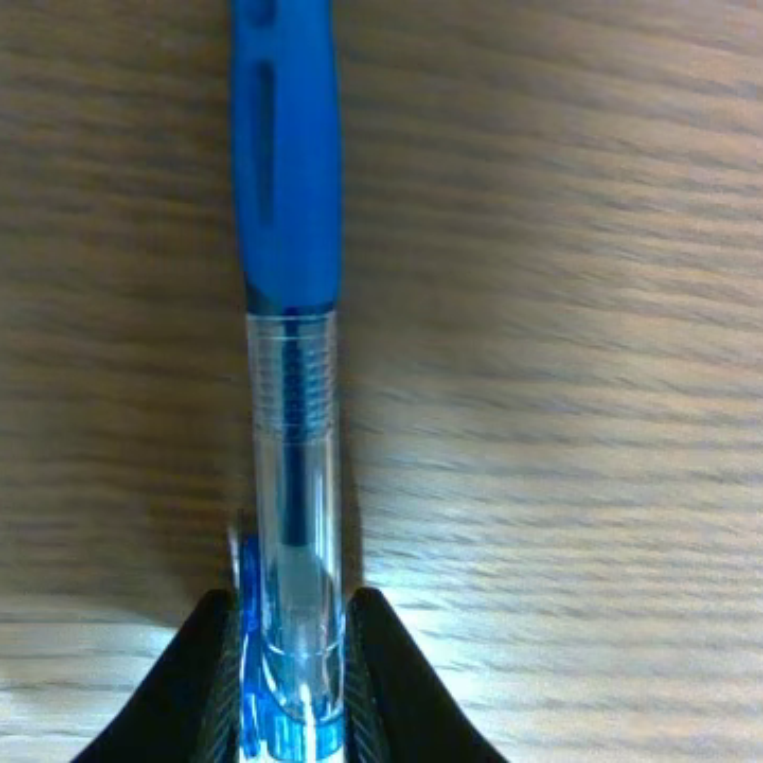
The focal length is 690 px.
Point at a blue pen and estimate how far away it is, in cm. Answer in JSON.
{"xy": [285, 77], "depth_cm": 7.4}
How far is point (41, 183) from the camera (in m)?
0.079
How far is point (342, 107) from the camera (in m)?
0.081
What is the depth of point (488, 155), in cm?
8.5
